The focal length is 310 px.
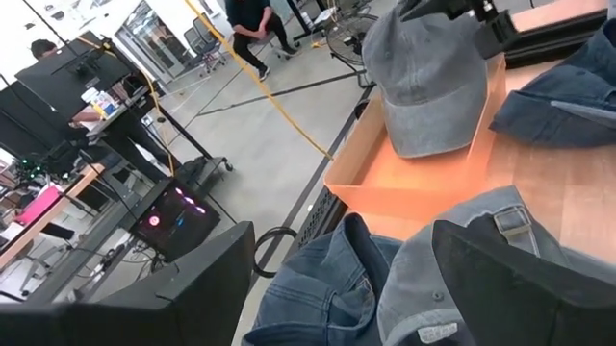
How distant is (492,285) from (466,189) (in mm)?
271

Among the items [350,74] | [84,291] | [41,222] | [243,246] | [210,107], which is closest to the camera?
[243,246]

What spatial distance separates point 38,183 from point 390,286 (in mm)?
2772

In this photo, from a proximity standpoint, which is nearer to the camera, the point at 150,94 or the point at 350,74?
the point at 150,94

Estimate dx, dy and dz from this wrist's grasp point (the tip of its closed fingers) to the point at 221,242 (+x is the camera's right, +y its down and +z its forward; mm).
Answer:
(-35, 0, -22)

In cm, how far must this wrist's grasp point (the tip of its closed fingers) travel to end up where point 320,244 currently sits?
30.3

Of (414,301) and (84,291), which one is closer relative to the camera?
(414,301)

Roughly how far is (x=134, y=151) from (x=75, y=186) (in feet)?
1.784

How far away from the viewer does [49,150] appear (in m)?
2.238

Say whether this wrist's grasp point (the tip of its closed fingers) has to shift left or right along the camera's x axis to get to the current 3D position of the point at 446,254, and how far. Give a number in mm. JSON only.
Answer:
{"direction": "right", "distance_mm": 32}

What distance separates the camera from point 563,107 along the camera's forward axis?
292mm

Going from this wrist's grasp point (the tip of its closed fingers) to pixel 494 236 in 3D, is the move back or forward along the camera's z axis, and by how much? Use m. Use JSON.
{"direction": "forward", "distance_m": 0.131}

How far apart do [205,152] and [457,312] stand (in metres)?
3.026

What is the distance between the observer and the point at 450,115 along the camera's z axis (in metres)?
0.388

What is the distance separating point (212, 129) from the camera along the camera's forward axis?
4137mm

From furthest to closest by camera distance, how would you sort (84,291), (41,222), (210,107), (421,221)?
1. (210,107)
2. (84,291)
3. (41,222)
4. (421,221)

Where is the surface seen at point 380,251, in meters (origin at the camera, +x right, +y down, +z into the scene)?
(0.079, 0.085, 0.353)

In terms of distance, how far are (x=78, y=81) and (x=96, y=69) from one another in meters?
0.147

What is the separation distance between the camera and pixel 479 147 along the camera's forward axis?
34.8 centimetres

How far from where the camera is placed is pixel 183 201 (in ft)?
7.515

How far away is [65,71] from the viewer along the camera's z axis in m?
2.092

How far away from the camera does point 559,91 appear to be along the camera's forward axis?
1.176ft

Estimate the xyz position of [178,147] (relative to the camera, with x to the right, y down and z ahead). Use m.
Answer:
(-1.498, -0.327, 3.530)

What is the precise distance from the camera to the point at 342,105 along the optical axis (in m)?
2.648

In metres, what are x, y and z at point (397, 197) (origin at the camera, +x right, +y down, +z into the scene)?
(0.100, 0.025, 0.360)

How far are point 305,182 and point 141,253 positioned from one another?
1342mm

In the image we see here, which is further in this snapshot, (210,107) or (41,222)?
(210,107)
